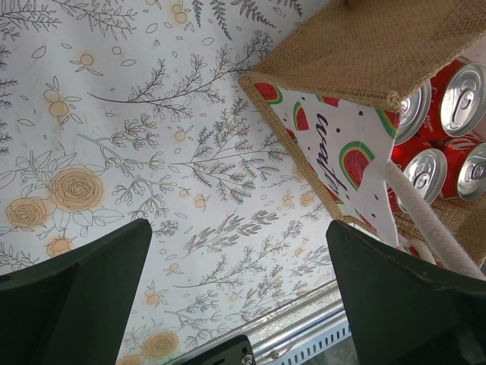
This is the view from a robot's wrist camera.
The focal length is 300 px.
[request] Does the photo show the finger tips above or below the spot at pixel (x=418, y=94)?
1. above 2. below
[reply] 2. below
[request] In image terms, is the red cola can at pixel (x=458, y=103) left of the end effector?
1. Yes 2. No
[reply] 2. No
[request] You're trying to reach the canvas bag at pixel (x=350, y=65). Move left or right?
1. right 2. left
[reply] 1. right
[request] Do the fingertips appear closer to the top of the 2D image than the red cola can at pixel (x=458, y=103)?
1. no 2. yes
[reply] 1. no
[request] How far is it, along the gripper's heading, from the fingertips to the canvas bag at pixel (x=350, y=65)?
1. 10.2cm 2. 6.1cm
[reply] 1. 10.2cm
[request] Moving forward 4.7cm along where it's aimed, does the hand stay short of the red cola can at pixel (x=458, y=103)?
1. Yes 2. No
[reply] 1. Yes
